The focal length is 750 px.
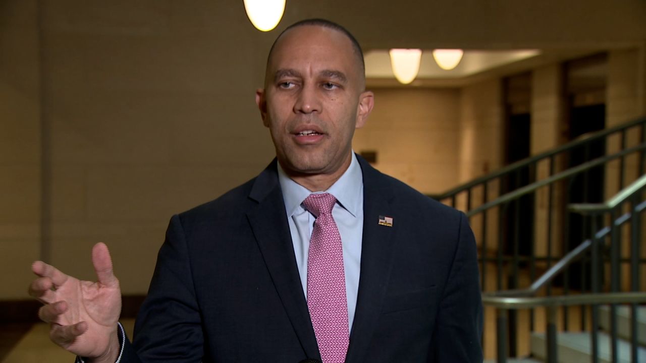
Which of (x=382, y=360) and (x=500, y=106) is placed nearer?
(x=382, y=360)

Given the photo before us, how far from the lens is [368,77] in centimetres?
960

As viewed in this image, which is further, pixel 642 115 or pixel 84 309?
pixel 642 115

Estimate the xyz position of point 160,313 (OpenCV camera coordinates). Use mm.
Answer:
(-301, 246, 1394)

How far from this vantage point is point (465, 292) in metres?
1.48

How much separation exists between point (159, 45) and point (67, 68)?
610 millimetres

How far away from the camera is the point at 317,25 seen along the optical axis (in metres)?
1.49

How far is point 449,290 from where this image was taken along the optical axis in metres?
1.47

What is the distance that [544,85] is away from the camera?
26.9ft

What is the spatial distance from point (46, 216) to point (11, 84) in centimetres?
86

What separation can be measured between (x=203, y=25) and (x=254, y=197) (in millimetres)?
3623

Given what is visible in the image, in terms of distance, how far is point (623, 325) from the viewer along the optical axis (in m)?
4.43

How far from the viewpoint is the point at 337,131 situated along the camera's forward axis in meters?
1.47

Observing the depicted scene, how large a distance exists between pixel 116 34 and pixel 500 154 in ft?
19.5

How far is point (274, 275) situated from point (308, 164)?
225 mm

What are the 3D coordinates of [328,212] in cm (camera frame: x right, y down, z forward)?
(1, 6, 150)

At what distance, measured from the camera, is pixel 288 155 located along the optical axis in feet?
4.82

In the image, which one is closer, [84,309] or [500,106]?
[84,309]

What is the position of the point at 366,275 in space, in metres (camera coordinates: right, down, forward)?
(0.08, 0.18, 1.42)

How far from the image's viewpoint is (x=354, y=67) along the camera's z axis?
1511 millimetres

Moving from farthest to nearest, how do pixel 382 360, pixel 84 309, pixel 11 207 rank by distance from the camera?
pixel 11 207 → pixel 382 360 → pixel 84 309

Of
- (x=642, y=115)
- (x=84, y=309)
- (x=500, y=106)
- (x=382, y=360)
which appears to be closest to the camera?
(x=84, y=309)

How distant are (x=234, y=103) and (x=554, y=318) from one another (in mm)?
2697
